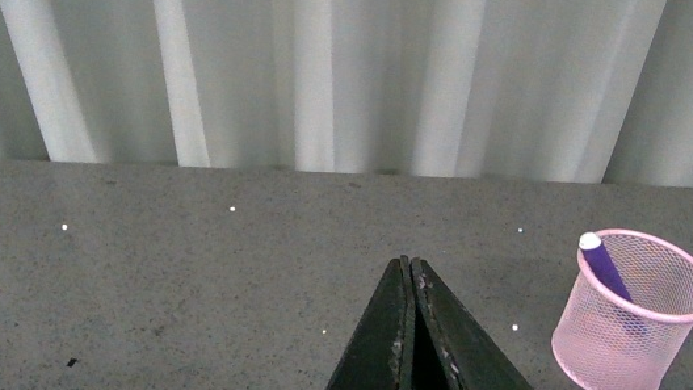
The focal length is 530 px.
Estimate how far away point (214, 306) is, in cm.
44.6
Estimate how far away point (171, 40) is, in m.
0.542
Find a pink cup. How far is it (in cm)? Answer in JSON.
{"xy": [617, 346], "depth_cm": 35.9}
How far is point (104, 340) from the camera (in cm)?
41.0
